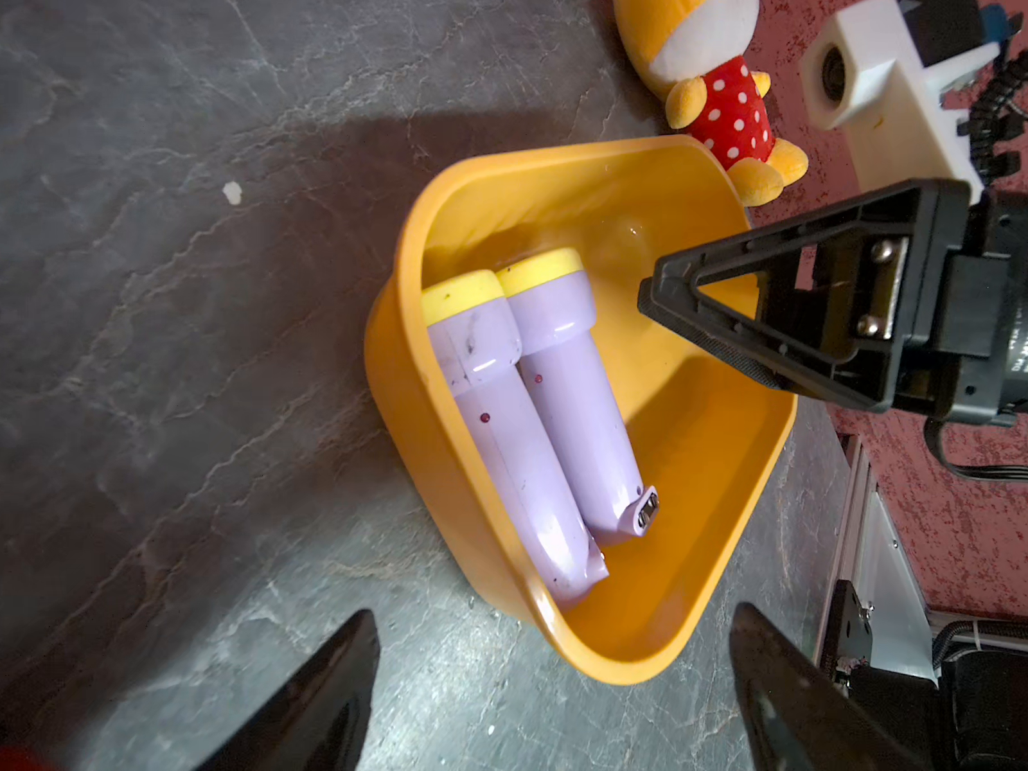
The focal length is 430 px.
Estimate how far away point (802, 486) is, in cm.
41.2
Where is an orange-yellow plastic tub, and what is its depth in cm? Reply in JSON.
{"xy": [698, 461], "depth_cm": 23.0}
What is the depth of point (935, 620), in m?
0.604
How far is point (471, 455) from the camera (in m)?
0.108
